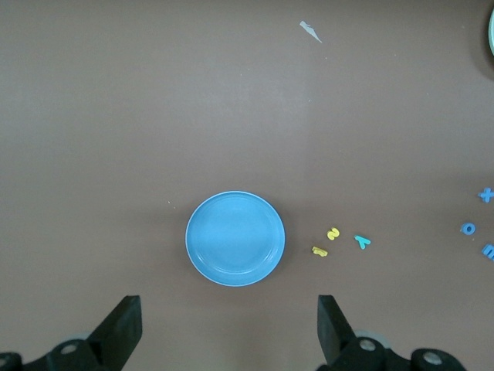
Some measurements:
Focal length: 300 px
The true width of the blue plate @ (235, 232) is 0.197m.
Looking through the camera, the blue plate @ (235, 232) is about 0.616m away.
